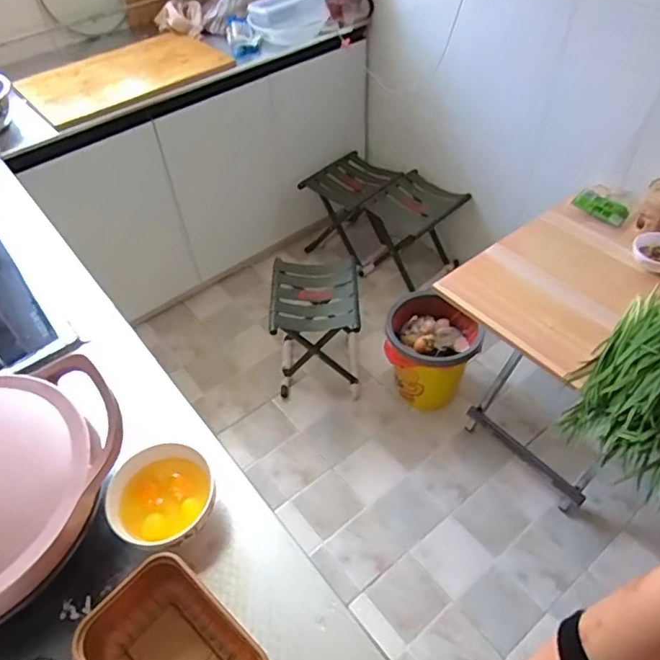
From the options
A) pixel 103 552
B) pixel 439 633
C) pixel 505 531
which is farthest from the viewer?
pixel 505 531

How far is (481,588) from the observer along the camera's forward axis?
4.739ft

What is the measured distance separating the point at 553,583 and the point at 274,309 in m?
1.067

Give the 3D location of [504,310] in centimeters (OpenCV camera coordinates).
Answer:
(40.7, -4.5, 127.5)

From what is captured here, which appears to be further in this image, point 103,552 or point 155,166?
point 155,166

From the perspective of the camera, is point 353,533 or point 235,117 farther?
point 235,117

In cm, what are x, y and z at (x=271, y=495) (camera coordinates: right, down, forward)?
(-17.7, 50.1, 162.6)

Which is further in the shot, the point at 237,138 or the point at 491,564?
the point at 237,138

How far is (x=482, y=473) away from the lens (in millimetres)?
1707

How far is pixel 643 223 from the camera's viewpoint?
54.79 inches

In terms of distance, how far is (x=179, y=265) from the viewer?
2109mm

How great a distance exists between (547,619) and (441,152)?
170.2 cm

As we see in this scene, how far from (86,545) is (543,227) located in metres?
1.314

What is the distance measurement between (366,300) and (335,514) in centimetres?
96.5

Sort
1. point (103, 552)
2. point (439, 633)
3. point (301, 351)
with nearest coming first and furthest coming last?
point (103, 552)
point (439, 633)
point (301, 351)

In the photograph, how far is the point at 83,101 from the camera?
1710 millimetres

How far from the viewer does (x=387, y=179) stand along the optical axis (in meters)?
2.117

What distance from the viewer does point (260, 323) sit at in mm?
2166

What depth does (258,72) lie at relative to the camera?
5.911ft

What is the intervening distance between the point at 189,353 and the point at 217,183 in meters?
0.659

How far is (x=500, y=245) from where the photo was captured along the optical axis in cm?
144.0

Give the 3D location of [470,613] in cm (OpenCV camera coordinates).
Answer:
(36.4, 73.9, 141.2)

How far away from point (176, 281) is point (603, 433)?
1.623 metres
